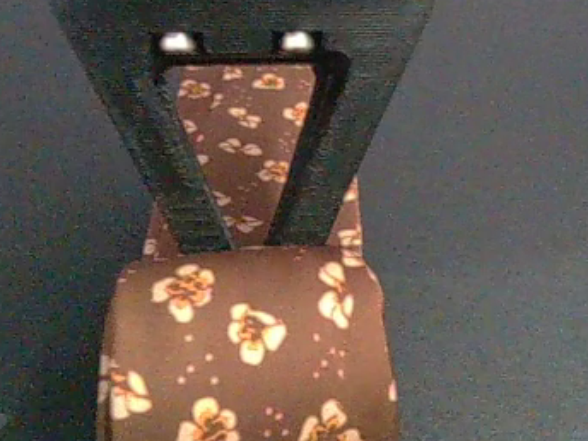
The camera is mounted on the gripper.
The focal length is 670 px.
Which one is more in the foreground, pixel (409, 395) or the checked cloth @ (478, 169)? no checked cloth in this image
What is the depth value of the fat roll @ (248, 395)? 10.6 centimetres
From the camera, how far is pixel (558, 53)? 26.6 centimetres
